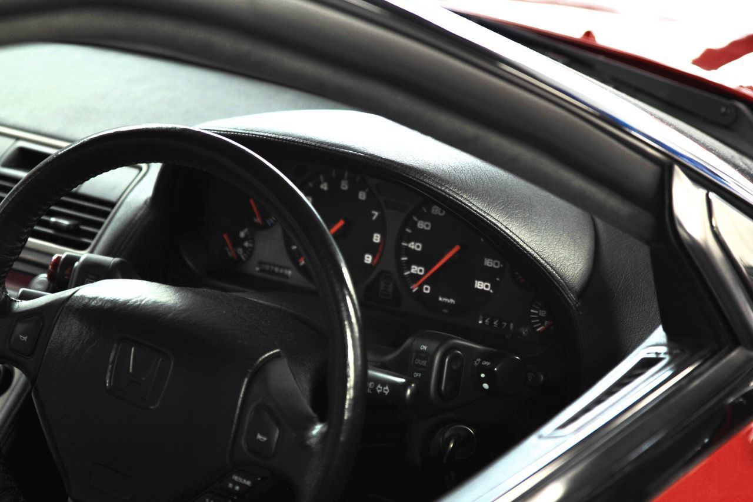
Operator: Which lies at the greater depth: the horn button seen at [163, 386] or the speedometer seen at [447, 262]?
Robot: That would be the speedometer.
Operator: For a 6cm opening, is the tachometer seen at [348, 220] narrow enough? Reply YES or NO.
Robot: NO.
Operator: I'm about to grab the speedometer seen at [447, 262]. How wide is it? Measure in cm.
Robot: That'd be about 10.0cm.
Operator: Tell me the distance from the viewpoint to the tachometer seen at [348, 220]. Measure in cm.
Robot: Roughly 122.9cm.
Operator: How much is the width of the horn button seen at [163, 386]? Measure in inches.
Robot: Somewhere near 7.6in.
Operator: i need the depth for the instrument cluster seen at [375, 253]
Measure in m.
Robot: It's roughly 1.223m from the lens.
